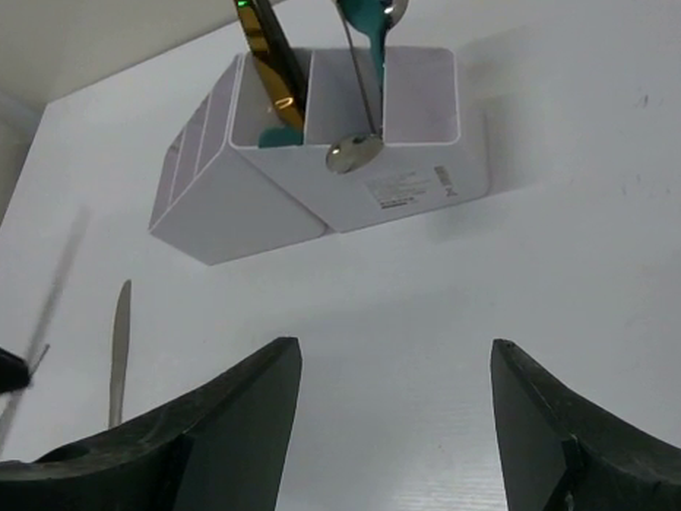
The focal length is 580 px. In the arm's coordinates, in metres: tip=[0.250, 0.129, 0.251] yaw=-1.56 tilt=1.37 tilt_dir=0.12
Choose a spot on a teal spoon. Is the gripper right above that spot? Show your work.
Teal spoon: pixel (360, 10)
Where the gripper would land: (588, 476)
Error right in the picture ≈ -0.093 m
Error up in the picture ≈ 0.304 m
Picture right, in the arm's axes = (cos(yaw), sin(yaw)) = (cos(-1.56), sin(-1.56)) = (0.011, -1.000)
Picture up, in the arm's axes = (-sin(yaw), cos(yaw)) = (1.000, 0.011)
Move = error right × picture right + error up × picture up = -0.093 × (0.011, -1.000) + 0.304 × (1.000, 0.011) = (0.303, 0.096) m
Goal = tip + move = (0.250, 0.129) + (0.303, 0.096) = (0.553, 0.225) m
Distance to move = √(0.303² + 0.096²) = 0.318 m
Lined up (within 0.02 m)? 0.318 ≥ 0.02, so no
